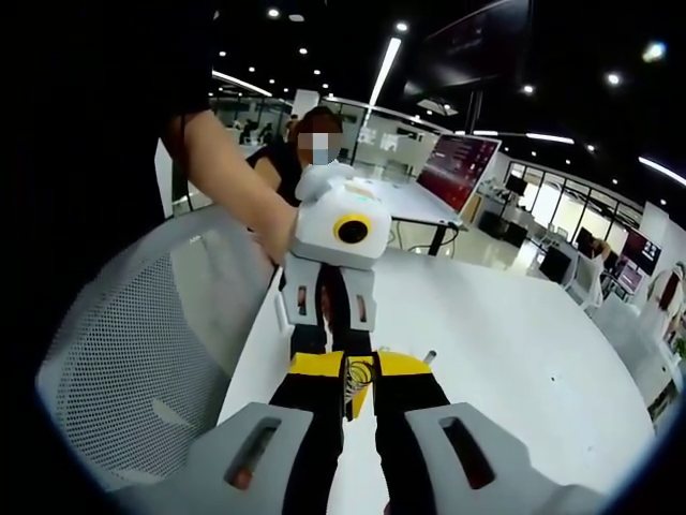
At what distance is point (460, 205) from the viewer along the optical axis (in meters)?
0.516

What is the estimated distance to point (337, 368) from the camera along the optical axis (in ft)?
0.284

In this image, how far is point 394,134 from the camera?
16.453 ft

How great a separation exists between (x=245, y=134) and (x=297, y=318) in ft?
19.097

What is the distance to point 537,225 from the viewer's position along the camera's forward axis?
13.825 feet

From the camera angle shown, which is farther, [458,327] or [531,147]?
[531,147]

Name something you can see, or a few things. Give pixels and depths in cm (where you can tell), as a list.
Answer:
- spring (358,376): 14.5 cm
- mesh chair (140,342)

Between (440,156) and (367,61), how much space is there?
4188 millimetres

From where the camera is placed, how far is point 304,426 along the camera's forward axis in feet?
0.164

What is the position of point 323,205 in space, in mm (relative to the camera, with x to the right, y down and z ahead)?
(-21, -35, 162)

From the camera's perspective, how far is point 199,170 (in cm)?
23.2

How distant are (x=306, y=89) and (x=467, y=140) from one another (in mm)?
5747

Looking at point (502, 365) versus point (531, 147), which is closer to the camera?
point (502, 365)

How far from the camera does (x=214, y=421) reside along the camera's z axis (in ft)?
0.600

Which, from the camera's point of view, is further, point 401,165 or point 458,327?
point 401,165

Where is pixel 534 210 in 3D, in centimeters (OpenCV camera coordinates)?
(463.1, -107.9, 434.2)

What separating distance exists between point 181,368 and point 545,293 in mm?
1077

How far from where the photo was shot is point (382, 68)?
3.174 meters
